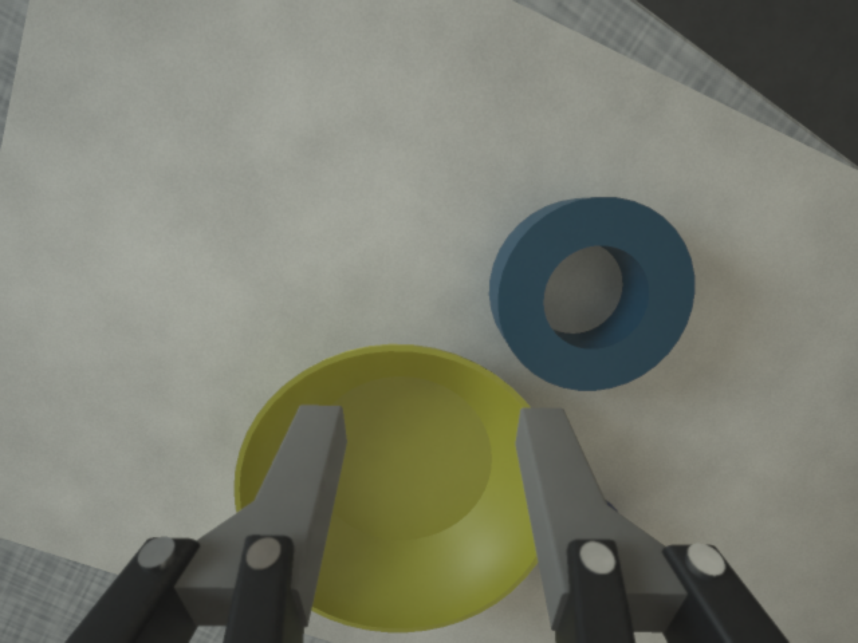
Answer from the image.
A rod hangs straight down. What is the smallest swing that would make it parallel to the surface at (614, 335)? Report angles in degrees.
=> around 1 deg
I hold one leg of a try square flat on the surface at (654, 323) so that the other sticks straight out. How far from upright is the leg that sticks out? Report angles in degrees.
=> around 0 deg
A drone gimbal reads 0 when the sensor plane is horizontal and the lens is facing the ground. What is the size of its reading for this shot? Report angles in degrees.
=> around 14 deg
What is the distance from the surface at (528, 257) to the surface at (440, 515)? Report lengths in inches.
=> around 4 in
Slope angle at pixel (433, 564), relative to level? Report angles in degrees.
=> around 46 deg
